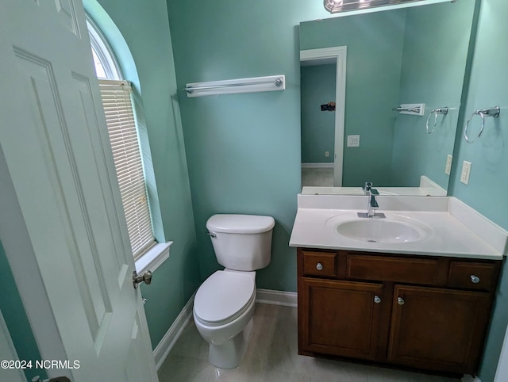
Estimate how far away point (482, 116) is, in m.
1.22
